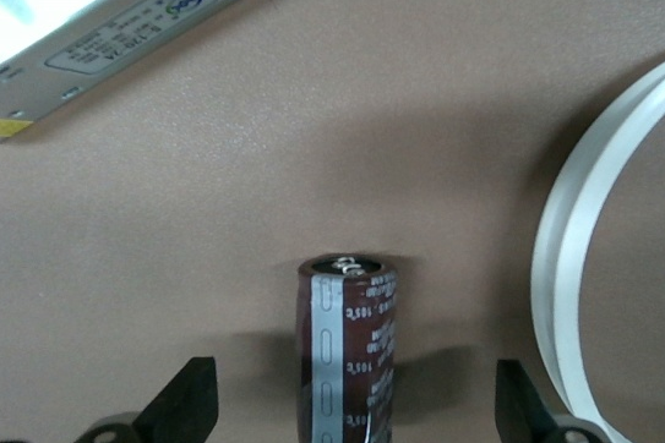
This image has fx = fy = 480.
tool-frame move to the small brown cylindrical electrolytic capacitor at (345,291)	1 mm left / 41 mm up / 29 mm back
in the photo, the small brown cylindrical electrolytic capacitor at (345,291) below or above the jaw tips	above
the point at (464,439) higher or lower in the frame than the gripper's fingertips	lower
